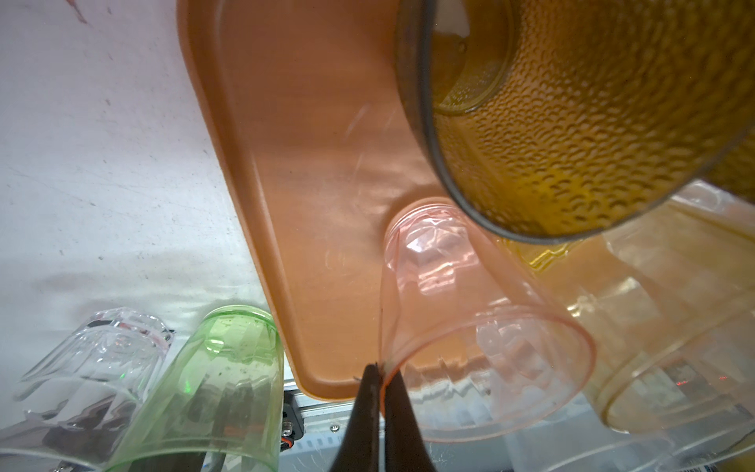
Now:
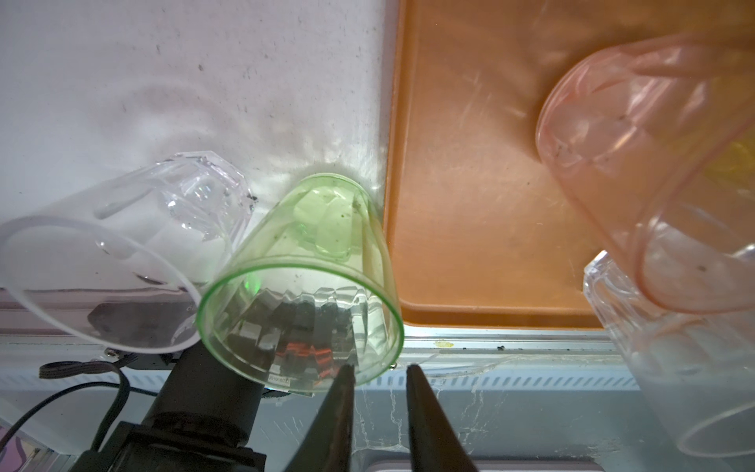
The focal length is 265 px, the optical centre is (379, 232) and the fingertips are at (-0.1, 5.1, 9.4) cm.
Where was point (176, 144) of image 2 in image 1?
[93, 306]
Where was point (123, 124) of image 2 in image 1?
[38, 301]
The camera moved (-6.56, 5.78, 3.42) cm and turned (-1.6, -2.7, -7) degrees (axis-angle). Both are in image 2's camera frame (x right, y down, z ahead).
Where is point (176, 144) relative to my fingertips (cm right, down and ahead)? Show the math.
In image 1: (93, 306)
Lens distortion: small, but non-square pixels can throw off triangulation
Depth by eye ≈ 13.3 cm
Right of the camera ≈ -10.2 cm
Down from the camera ≈ -4.1 cm
Offset = (right, down, depth) - fingertips = (-10.2, -4.1, 13.3) - (-0.1, 5.1, 9.4) = (-10.1, -9.2, 3.9) cm
Between the fingers? no
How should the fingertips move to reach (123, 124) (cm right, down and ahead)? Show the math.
In image 1: (38, 301)
Lens distortion: small, but non-square pixels can throw off triangulation
Depth by eye ≈ 12.7 cm
Right of the camera ≈ -12.3 cm
Down from the camera ≈ -4.8 cm
Offset = (right, down, depth) - fingertips = (-12.3, -4.8, 12.7) - (-0.1, 5.1, 9.4) = (-12.2, -9.9, 3.3) cm
Between the fingers? no
